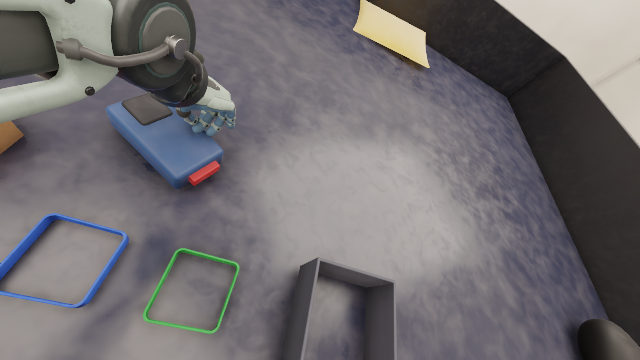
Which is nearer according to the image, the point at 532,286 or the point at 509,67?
the point at 532,286

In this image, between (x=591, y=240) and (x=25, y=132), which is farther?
(x=591, y=240)

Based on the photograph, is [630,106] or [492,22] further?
[630,106]

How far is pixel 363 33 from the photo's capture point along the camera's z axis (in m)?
0.92

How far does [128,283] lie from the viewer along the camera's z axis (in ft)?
0.97

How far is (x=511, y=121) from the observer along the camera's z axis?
1179mm

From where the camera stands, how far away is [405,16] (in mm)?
1098

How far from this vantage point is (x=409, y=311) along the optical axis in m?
0.44

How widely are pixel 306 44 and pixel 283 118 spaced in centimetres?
33.5

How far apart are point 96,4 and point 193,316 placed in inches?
13.09

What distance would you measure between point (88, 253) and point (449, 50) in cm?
150.5

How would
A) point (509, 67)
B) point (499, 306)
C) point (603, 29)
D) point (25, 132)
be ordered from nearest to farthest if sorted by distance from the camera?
point (25, 132)
point (499, 306)
point (509, 67)
point (603, 29)

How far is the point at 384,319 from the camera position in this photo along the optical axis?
1.178 feet

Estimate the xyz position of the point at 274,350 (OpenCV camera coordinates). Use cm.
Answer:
(-6.4, 23.9, 32.6)

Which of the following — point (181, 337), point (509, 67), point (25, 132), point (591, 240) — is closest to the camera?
point (181, 337)

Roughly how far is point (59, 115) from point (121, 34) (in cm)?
34.3

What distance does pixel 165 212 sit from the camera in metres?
0.35

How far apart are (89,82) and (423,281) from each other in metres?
0.57

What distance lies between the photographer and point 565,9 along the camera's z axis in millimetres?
1645

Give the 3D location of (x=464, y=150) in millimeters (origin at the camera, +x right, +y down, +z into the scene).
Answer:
(515, -105, 830)

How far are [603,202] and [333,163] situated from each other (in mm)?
1015

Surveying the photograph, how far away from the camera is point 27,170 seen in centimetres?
30.5

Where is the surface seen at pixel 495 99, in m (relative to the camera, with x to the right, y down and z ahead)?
(0.931, -0.427, 1.234)
